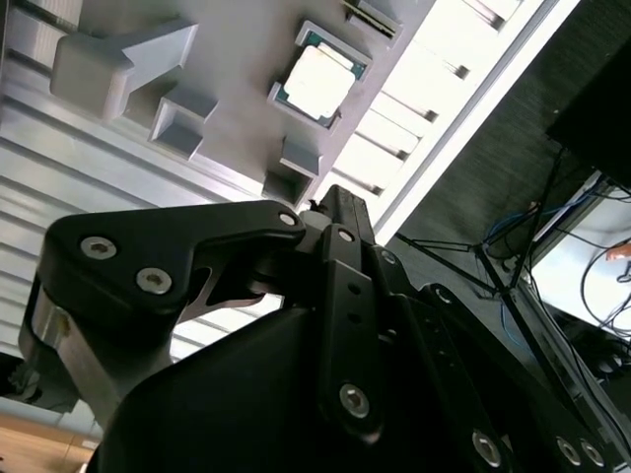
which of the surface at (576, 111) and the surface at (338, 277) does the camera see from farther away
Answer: The surface at (576, 111).
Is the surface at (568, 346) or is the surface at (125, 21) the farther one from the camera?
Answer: The surface at (568, 346).
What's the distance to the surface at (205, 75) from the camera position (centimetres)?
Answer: ~30 centimeters.
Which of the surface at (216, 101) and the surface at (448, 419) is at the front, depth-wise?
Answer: The surface at (448, 419).
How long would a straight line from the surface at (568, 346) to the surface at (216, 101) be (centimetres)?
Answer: ~112 centimeters.
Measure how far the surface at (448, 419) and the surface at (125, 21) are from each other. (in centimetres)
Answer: ~33 centimeters.
